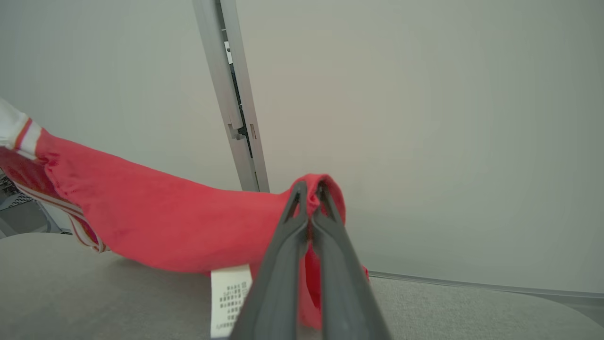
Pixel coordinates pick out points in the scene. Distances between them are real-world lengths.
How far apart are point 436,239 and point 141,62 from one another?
2.595ft

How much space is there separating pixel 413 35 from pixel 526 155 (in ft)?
1.028

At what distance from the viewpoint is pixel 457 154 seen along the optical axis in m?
0.452

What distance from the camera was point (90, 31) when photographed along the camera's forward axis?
0.486 m

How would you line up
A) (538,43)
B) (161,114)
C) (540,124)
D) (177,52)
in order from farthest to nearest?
(161,114) → (177,52) → (540,124) → (538,43)

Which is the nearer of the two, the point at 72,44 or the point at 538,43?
the point at 538,43

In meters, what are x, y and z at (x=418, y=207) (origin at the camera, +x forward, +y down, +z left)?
(0.525, 0.087, -0.263)

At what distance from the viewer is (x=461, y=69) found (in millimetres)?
385

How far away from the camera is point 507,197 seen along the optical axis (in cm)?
47.2

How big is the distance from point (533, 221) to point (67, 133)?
3.977 ft

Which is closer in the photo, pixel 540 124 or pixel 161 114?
pixel 540 124

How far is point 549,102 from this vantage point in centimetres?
37.9

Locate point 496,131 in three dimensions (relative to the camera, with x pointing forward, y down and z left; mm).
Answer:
(418, -69, -357)

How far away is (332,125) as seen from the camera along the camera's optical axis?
47.6 centimetres

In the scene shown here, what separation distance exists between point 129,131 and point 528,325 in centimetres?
83.8

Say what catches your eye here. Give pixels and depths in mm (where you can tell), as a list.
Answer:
- red garment [156,222]
- grey cloth-covered bench [71,293]: 312 mm
- white care label [229,297]

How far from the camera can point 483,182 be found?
0.468 metres

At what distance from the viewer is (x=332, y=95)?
0.448 meters
